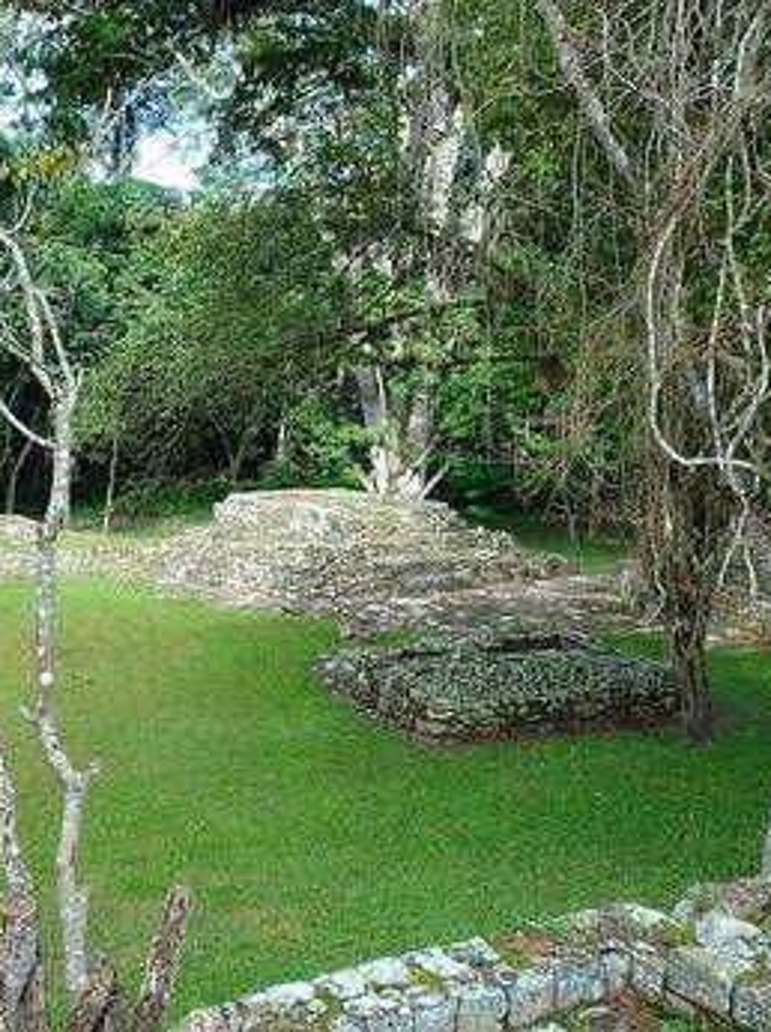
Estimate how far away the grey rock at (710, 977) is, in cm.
379.7
